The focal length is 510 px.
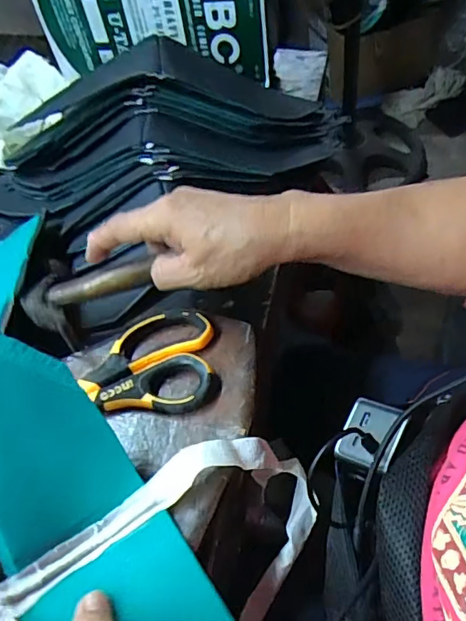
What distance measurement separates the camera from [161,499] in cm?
31.6

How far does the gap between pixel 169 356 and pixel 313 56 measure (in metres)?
0.458

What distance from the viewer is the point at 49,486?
0.303 metres

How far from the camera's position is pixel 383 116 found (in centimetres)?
171.6

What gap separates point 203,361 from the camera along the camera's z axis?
0.375 meters

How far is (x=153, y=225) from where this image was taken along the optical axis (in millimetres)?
365

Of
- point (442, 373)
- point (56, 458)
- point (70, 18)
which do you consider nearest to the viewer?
point (56, 458)

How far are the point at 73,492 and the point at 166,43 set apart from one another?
385 millimetres

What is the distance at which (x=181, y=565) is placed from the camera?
0.973 feet

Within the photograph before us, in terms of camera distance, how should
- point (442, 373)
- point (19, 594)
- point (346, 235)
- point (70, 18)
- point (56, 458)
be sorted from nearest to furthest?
point (19, 594), point (56, 458), point (346, 235), point (442, 373), point (70, 18)

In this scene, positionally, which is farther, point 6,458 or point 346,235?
point 346,235

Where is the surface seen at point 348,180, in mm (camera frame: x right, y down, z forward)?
(343, -363, 1539)

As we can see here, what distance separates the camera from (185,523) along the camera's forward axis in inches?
12.39

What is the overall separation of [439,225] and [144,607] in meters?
0.302

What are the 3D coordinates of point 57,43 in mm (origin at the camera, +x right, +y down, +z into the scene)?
(-174, -267, 629)

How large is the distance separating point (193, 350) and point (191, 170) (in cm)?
17.3

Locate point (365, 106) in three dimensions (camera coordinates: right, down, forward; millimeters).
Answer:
(429, -622, 1705)

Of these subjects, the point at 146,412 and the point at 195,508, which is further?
the point at 146,412

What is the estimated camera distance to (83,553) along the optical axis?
29.7 centimetres

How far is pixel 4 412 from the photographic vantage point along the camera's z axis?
302 millimetres

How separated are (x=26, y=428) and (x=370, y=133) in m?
1.518

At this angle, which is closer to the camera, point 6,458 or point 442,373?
point 6,458
